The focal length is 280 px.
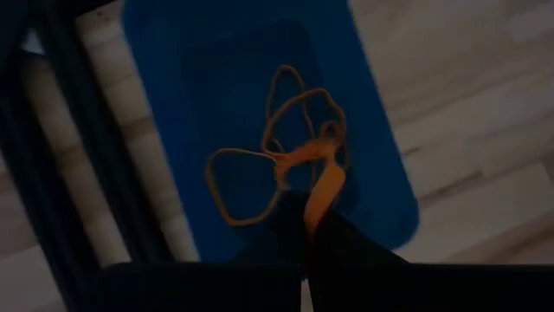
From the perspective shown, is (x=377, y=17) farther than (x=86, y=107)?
Yes

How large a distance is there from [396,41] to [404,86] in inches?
1.45

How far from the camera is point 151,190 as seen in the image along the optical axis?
21.7 centimetres

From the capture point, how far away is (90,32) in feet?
0.711

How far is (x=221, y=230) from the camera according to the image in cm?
21.5

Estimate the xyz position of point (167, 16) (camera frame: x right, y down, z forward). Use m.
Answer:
(-0.073, -0.092, 0.181)

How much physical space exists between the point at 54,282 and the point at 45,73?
160mm

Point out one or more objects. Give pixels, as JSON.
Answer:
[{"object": "orange rubber band", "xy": [322, 177]}]

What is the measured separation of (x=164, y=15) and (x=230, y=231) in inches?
6.13

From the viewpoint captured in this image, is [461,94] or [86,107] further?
[461,94]

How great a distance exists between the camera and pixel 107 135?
19.7cm

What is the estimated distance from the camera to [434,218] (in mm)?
223

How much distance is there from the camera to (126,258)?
21.2 cm

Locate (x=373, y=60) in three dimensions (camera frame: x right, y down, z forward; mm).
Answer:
(75, -79, 223)

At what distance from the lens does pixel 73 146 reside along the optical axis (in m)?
0.214

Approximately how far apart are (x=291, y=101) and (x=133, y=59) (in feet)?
0.368

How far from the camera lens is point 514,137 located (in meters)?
0.226
